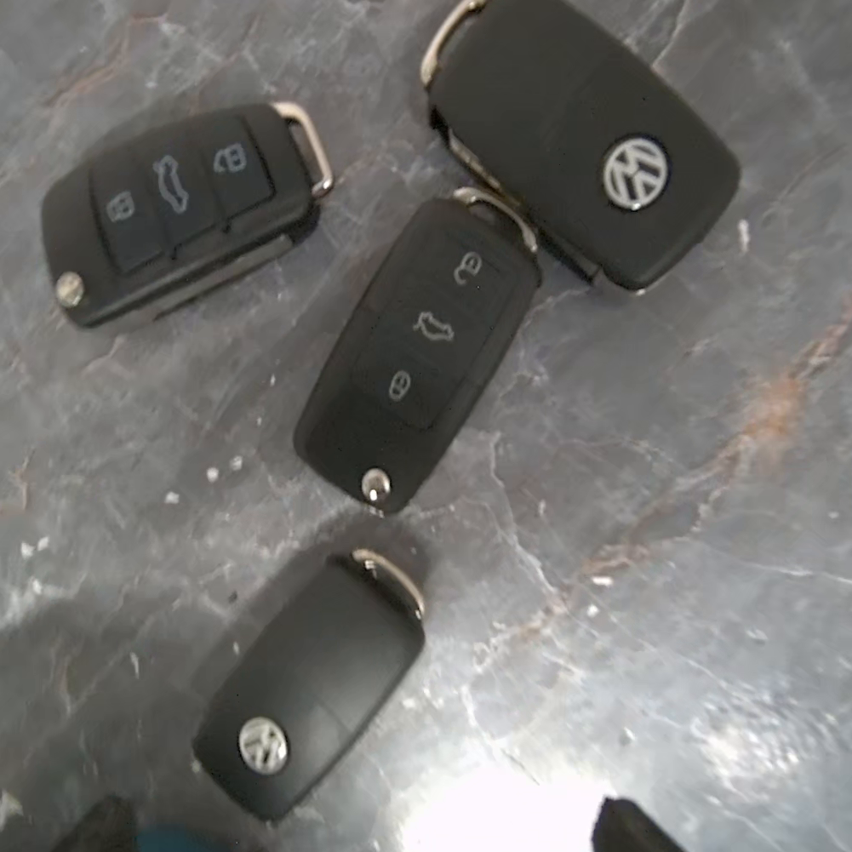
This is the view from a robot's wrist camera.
Report the depth value at the black car key at 185,206. No need to be exact.

0.13 metres

What does the black car key at 185,206 measure lengthwise? No need to be exact.

0.07 metres

